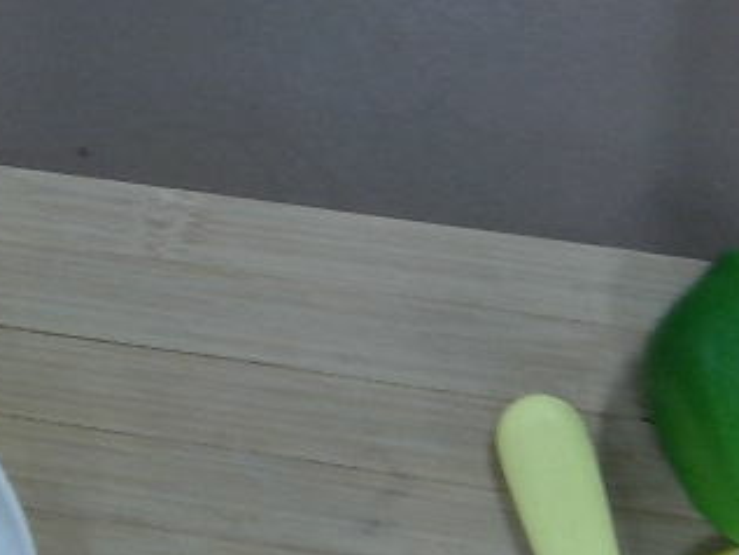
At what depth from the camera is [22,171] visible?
28.2 cm

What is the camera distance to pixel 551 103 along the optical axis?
0.306 metres

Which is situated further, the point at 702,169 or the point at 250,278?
the point at 702,169

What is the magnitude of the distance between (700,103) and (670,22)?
24 mm

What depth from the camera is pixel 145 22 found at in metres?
0.297

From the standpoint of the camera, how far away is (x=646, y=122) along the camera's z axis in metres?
0.308

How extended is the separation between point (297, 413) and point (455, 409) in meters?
0.041

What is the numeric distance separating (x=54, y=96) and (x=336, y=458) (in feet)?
0.408

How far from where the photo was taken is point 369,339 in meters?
0.283

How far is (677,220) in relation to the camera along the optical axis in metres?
0.305

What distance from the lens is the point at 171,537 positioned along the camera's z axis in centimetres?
27.1

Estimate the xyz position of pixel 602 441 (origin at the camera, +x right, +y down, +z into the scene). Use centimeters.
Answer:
(5.9, 4.2, 28.2)

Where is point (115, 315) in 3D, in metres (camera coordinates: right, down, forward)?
(-0.067, 0.010, 0.278)

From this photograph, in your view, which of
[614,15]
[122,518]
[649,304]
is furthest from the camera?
[614,15]

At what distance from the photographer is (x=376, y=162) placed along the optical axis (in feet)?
0.979

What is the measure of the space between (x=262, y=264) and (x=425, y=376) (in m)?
0.052

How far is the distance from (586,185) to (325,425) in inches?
3.80

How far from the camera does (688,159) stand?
0.308 metres

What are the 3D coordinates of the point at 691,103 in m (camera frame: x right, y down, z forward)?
(0.086, -0.046, 0.310)

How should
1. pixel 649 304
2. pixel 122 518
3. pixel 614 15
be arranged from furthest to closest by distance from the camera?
pixel 614 15, pixel 649 304, pixel 122 518

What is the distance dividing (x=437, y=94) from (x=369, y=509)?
11.4 cm

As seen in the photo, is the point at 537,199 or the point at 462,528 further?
the point at 537,199

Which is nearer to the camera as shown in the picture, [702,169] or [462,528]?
[462,528]
